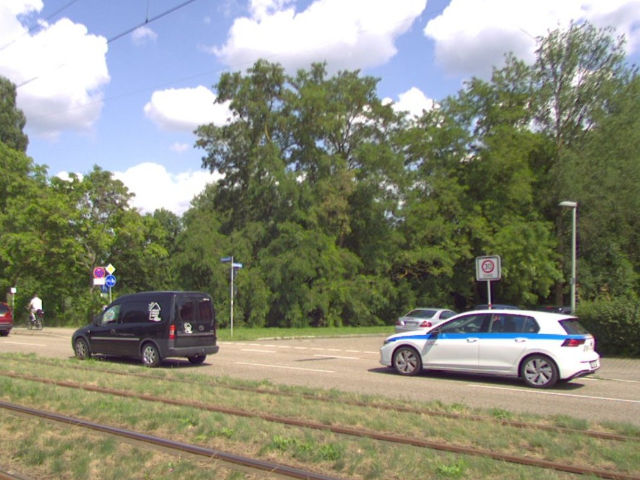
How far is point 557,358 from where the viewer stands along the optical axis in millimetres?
11737

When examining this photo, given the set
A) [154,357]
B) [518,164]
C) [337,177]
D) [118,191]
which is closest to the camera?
[154,357]

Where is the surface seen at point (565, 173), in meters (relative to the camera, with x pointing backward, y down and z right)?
(-41.81, -4.00, 15.36)

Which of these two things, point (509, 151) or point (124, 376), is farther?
point (509, 151)

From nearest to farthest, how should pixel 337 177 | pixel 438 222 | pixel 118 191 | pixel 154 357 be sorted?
1. pixel 154 357
2. pixel 118 191
3. pixel 337 177
4. pixel 438 222

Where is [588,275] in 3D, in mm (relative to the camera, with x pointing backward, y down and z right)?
(-47604, 2675, 19310)

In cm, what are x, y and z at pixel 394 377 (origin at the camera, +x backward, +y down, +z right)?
(-1265, 274, 149)

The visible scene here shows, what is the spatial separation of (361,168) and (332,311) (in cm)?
970

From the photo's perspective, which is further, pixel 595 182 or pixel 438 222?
pixel 595 182

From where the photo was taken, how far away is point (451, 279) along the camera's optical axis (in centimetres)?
4847

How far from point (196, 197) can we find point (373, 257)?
42790mm

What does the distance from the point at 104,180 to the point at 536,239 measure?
27857mm

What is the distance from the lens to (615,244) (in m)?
53.5

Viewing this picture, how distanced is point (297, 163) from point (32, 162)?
18910 mm

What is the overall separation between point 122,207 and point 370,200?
51.7 feet

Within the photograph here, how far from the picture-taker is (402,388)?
1077 centimetres

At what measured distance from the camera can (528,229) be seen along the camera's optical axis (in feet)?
150

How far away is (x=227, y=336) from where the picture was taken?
13316 millimetres

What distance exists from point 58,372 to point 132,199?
25342mm

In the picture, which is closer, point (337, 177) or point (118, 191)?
point (118, 191)

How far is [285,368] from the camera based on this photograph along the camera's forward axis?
13.7 m

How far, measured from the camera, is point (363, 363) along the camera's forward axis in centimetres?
1557

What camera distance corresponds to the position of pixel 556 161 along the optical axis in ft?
146
